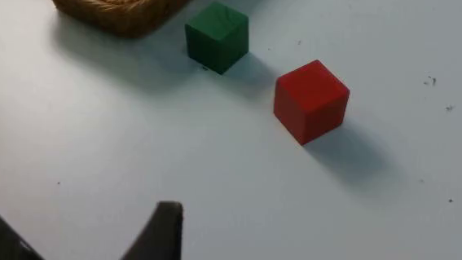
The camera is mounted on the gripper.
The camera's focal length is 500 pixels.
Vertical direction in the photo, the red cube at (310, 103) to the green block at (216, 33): up.
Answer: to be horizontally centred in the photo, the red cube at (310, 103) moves left.
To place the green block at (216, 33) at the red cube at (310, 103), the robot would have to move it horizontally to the right in the image.
